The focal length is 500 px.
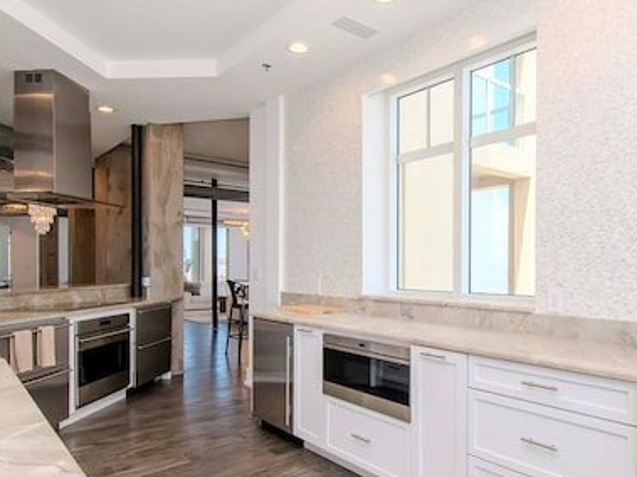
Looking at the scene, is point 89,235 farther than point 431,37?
Yes

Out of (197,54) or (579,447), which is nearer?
(579,447)

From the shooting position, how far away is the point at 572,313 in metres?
2.37

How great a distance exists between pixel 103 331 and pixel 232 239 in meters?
9.94

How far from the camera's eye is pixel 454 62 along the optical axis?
125 inches

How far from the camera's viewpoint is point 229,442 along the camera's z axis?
3513 millimetres

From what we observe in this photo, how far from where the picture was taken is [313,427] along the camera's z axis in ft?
10.6

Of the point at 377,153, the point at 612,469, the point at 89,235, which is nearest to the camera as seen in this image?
the point at 612,469

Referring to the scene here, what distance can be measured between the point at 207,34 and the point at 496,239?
2.50m

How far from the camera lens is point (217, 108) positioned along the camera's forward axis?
5.10 meters

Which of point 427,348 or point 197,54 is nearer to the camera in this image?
point 427,348

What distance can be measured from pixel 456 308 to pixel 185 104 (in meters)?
3.36

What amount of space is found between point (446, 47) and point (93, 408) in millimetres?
3971

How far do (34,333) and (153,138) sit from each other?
2.60m

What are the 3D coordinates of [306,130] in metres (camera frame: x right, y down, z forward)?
(-0.08, -0.92, 4.41)

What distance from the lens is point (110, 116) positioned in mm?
5391

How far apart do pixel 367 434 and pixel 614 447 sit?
1.43 m

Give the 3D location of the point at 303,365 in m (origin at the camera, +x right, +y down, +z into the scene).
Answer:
(-0.09, 0.85, 3.33)

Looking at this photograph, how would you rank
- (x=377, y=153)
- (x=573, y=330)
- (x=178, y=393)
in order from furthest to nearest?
(x=178, y=393) → (x=377, y=153) → (x=573, y=330)

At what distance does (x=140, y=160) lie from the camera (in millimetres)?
5724

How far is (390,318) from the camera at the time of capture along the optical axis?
3419 millimetres

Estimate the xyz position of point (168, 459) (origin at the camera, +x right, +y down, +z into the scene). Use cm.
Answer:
(-95, 143, 326)

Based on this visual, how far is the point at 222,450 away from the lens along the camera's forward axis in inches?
132
